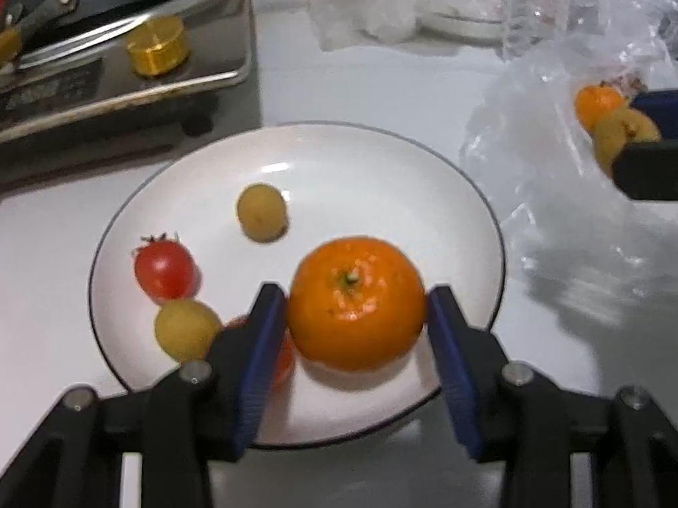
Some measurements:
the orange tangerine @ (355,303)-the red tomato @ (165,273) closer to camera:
orange tangerine
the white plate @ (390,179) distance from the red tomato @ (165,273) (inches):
4.8
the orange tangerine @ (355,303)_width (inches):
1.6
